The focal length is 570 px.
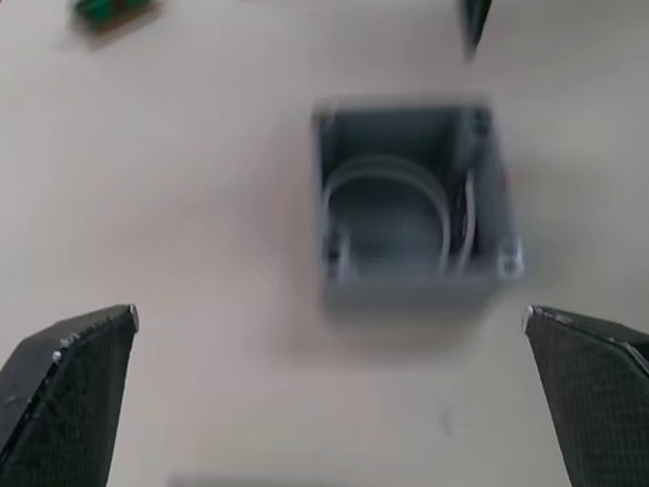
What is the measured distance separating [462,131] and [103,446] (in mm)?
191

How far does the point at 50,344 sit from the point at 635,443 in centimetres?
7.6

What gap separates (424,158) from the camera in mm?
251

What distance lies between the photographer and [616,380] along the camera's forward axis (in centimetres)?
7.7

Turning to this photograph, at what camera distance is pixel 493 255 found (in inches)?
8.45

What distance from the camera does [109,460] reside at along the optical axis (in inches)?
3.28

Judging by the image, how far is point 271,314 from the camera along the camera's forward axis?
0.222 m

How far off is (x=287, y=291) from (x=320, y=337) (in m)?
0.023

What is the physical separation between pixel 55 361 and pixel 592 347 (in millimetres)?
74

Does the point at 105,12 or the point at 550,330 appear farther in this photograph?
the point at 105,12

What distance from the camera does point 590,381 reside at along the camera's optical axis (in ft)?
0.274

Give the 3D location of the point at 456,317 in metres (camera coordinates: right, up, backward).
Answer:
(0.051, -0.029, -0.224)

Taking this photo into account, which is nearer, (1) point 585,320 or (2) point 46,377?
(2) point 46,377

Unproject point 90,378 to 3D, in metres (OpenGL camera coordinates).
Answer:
(-0.032, -0.019, -0.075)

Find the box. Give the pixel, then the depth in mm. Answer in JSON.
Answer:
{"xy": [414, 206], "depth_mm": 246}

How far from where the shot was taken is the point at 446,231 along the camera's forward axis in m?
0.240

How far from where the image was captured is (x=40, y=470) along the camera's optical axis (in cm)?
6.0
